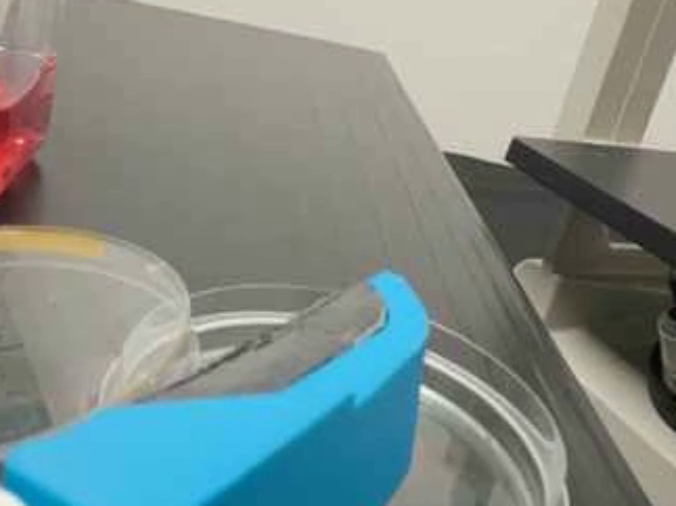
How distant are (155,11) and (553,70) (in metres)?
0.630

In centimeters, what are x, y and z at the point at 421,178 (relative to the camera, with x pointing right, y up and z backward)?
(3.7, 3.3, -40.1)

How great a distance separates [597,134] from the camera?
47.0 centimetres

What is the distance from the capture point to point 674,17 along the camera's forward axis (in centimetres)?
45.4

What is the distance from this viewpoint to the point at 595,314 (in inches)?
17.68

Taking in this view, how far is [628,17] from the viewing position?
44.5cm

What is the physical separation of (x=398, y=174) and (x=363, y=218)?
6.5 cm

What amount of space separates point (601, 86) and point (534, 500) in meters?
0.314

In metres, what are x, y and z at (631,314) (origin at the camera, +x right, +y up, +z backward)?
(0.141, -0.029, -0.452)

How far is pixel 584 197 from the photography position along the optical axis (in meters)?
0.366

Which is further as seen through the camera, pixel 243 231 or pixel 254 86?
pixel 254 86

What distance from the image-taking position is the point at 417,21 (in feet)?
3.547

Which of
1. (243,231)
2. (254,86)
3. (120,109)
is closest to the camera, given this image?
(243,231)

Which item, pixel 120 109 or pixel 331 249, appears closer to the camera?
pixel 331 249

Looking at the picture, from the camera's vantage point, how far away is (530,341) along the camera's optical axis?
273mm

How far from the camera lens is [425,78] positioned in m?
1.109

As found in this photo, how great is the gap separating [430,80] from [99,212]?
2.843 ft

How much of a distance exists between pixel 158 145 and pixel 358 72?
25.2cm

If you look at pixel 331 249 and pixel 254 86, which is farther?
pixel 254 86

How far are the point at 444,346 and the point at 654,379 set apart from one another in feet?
0.649

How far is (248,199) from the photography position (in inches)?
12.99

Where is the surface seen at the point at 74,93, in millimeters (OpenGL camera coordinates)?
(-119, 72, -402)

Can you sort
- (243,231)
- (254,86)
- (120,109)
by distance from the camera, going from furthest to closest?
(254,86) → (120,109) → (243,231)
